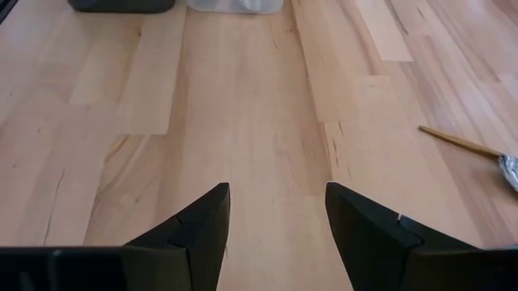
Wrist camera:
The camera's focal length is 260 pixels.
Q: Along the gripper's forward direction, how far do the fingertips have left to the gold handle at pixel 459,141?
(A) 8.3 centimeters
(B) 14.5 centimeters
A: B
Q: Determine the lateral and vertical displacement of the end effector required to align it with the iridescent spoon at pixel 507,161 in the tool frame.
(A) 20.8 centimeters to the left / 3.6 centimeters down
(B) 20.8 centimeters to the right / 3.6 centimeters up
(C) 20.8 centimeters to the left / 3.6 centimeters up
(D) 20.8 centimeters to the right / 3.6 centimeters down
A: D
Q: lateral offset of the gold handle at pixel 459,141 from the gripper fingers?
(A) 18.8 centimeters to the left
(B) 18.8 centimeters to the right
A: B
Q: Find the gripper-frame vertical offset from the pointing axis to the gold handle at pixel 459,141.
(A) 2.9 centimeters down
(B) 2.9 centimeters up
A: A
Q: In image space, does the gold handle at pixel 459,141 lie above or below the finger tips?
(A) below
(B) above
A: B
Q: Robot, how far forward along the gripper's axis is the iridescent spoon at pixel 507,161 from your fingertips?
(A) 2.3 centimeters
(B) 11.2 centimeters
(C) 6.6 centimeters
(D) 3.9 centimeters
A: B
